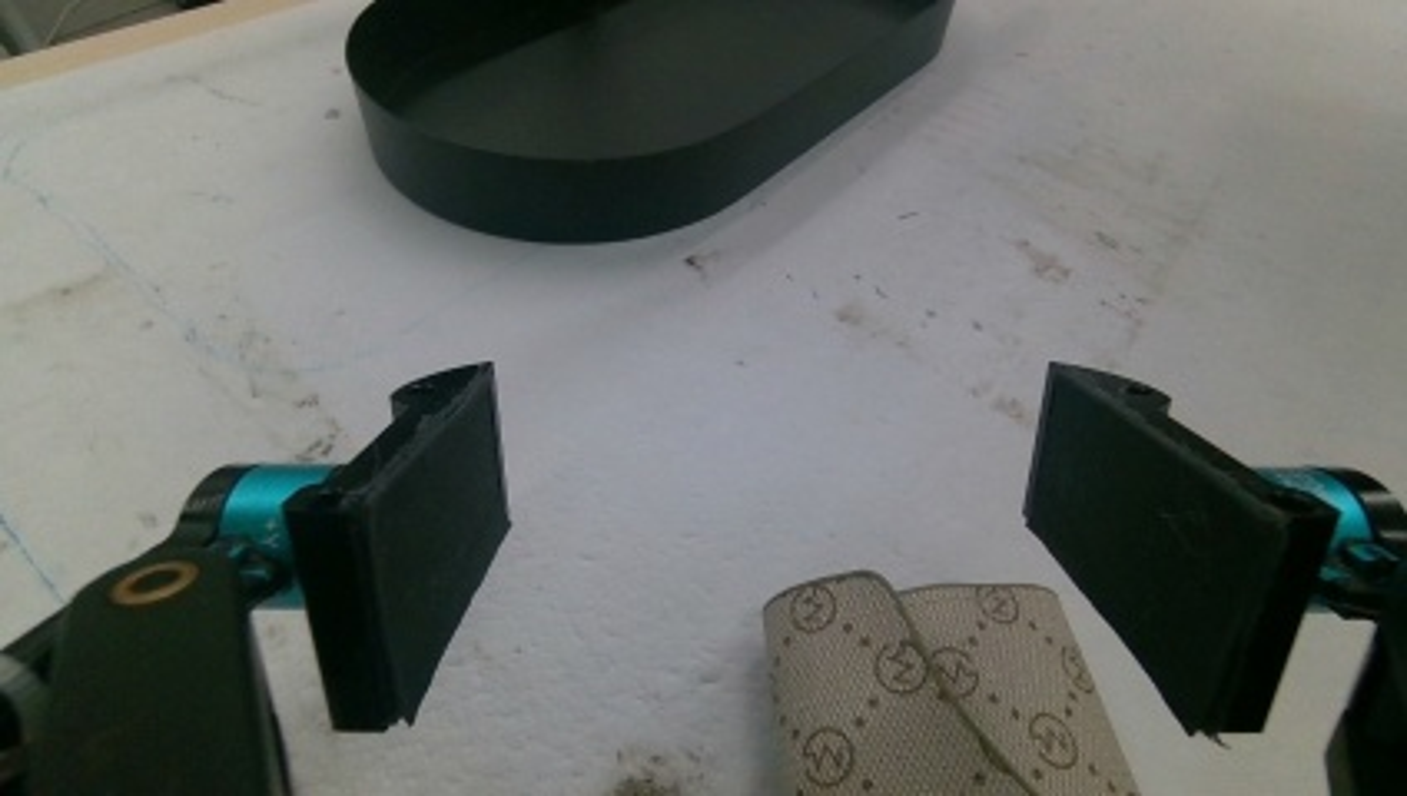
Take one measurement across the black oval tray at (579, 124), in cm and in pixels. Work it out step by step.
Real span ≈ 17.3 cm
Opposite edges: (366, 121), (844, 121)
Span in pixels = 844 - 366 = 478 px
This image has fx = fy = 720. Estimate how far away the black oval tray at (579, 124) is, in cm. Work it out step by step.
Depth = focal length × real span / span in pixels = 720 × 17.3 / 478 = 26.1 cm
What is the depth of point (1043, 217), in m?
0.261
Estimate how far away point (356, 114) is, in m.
0.271
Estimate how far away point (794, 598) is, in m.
0.130
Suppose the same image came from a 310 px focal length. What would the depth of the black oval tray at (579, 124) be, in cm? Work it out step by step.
Depth = focal length × real span / span in pixels = 310 × 17.3 / 478 = 11.2 cm
